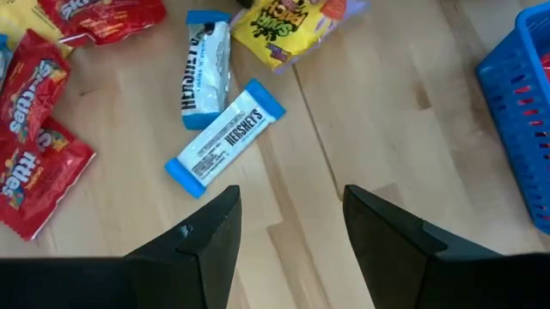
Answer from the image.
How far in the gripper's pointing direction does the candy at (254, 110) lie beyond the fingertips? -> About 10.1 cm along the axis.
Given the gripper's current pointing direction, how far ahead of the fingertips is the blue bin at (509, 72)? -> The blue bin at (509, 72): 7.9 cm.
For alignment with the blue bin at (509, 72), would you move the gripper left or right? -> Confirmed: right.
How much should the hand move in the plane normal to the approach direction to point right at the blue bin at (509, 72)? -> Go 13.1 cm right and 4.3 cm up.
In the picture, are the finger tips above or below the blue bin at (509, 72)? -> The finger tips appear below the blue bin at (509, 72) in the picture.
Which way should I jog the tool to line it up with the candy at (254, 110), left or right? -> Left, no doubt.
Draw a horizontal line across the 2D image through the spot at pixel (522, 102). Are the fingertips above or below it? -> The fingertips appear below the spot at pixel (522, 102) in the 2D image.
